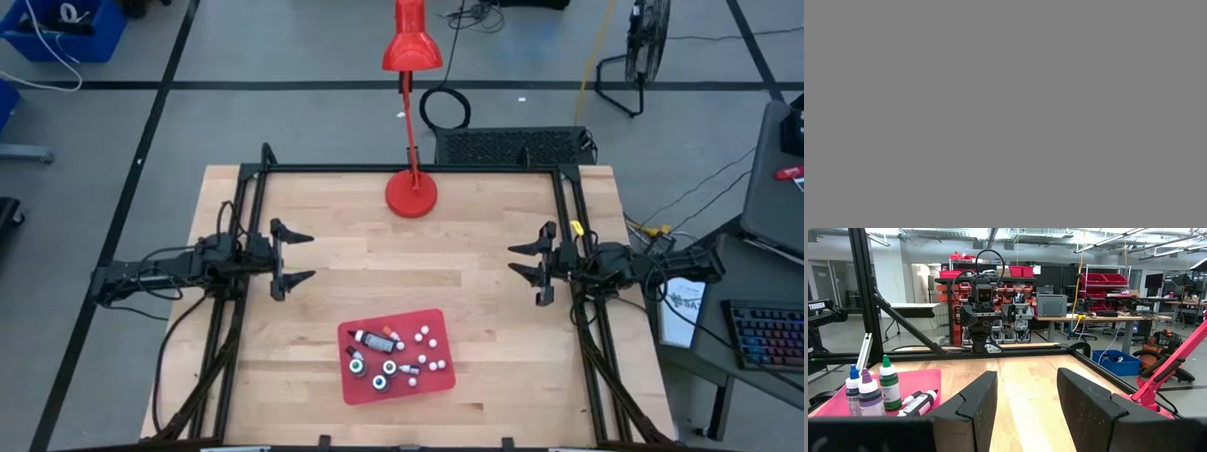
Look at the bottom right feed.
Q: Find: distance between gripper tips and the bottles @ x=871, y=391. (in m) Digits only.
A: 0.347
